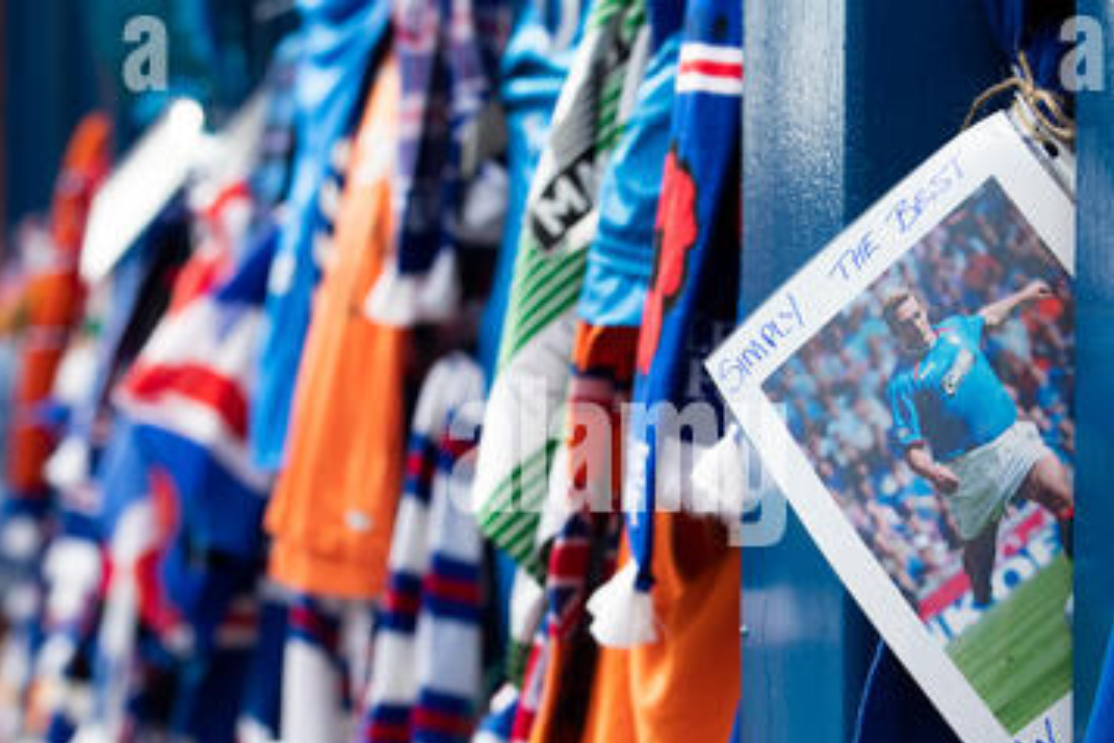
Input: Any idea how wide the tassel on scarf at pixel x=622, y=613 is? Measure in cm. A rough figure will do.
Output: 4cm
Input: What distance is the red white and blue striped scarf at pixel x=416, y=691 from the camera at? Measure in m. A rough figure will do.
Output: 1.93m
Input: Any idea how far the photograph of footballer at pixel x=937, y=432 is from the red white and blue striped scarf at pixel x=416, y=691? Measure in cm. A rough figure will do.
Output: 68cm
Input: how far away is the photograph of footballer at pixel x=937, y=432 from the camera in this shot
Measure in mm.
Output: 1342mm
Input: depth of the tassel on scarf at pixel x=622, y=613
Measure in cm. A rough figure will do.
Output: 151cm
